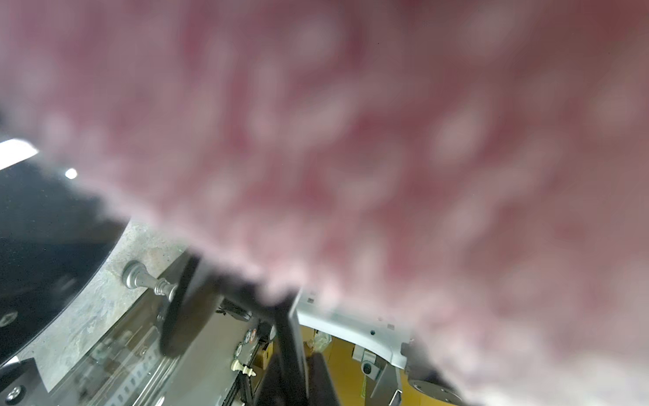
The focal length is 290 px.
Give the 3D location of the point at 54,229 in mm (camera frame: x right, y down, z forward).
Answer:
(-194, 18, 194)

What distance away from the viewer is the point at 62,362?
288mm

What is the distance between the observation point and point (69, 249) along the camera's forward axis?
0.659 feet

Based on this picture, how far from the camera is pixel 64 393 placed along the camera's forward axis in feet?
0.96

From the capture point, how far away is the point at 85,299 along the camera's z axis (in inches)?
11.75

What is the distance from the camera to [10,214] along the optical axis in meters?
0.17

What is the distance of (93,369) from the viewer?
32.6 cm

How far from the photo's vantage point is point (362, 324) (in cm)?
38.3

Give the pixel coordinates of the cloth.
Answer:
[382, 111]

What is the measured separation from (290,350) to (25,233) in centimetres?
21.8

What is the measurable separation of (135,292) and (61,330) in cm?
8.8

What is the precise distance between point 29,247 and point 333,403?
234 mm

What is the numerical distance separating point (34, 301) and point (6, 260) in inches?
1.22

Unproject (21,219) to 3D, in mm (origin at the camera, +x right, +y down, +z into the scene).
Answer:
(-204, 10, 179)

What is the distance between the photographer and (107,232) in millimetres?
221
